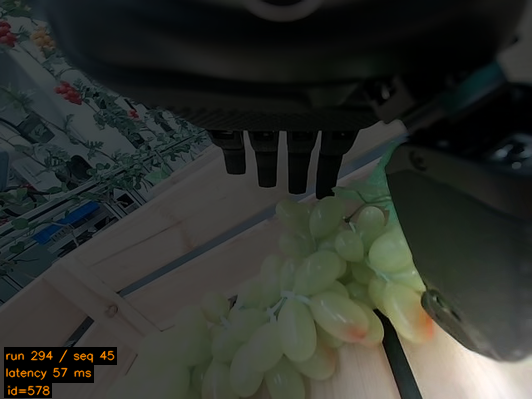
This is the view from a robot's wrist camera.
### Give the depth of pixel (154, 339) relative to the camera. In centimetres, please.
17.7 centimetres, roughly.

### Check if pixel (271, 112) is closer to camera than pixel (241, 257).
Yes.

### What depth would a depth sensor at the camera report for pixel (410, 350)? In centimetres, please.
Approximately 11.7 centimetres.

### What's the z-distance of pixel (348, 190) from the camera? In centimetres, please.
It's 15.9 centimetres away.

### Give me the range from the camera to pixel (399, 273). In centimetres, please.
Looks like 12.2 centimetres.

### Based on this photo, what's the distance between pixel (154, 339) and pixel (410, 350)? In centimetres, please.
roughly 16.2 centimetres

